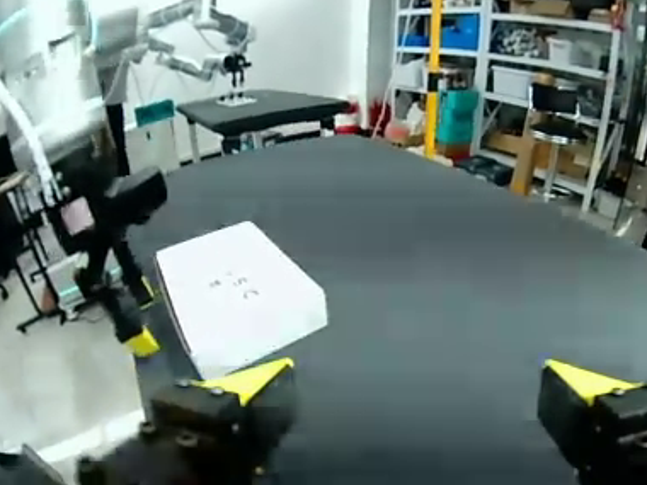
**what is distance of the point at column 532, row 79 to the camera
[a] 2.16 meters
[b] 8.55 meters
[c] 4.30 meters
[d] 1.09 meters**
a

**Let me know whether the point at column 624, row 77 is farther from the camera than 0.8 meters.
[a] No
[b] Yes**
b

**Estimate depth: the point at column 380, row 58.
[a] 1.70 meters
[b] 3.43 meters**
b

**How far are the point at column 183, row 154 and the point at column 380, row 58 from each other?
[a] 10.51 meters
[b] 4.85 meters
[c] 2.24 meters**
c

